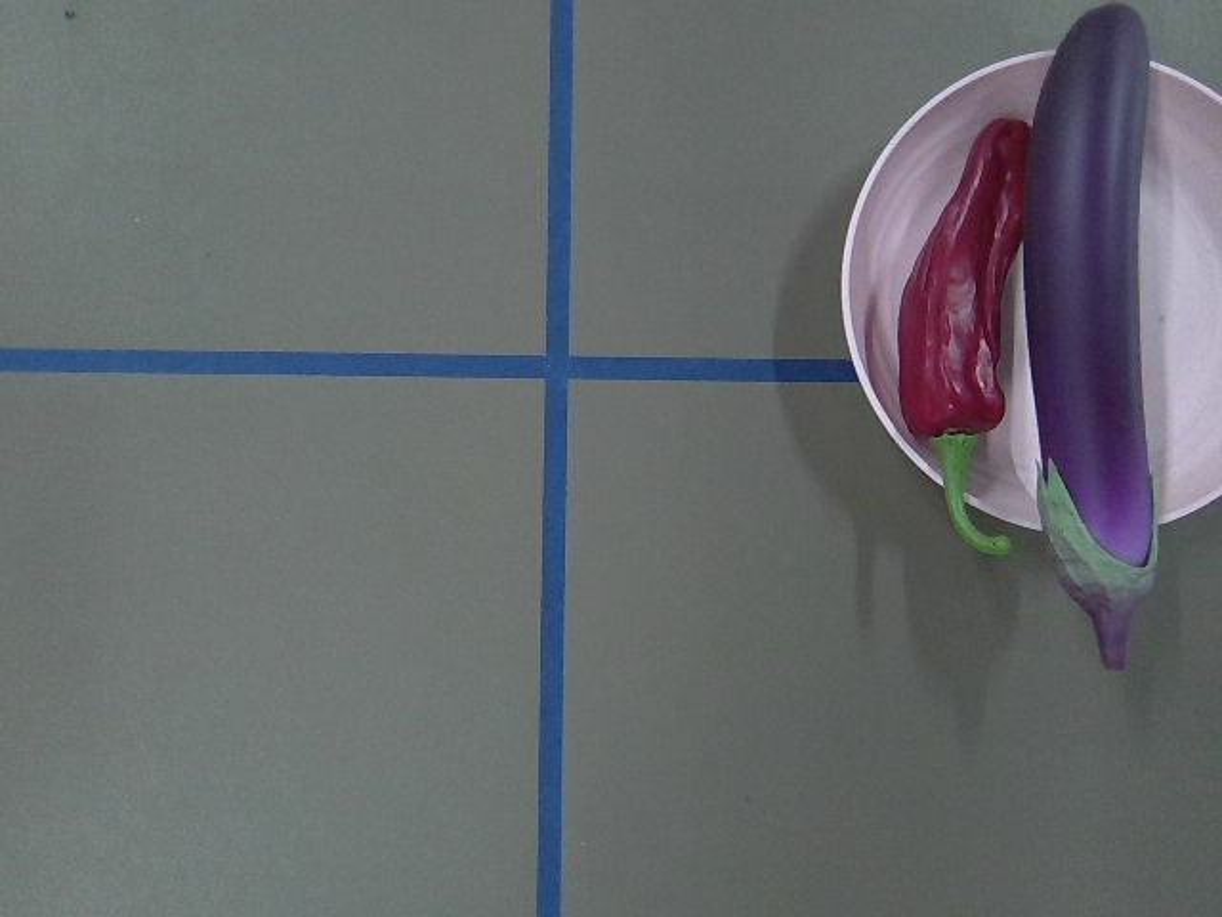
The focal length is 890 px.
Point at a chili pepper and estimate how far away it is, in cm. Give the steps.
Location: (961, 287)
Opposite edges: (948, 502), (968, 153)
Size in pixels = √((968 - 948)² + (502 - 153)²) = 350 px
Real size ≈ 14.5 cm
Distance from the camera = focal length × real size / size in pixels = 890 × 14.5 / 350 = 36.9 cm
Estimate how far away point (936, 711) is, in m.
0.381
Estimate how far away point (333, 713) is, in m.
0.379
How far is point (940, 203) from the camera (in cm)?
38.0
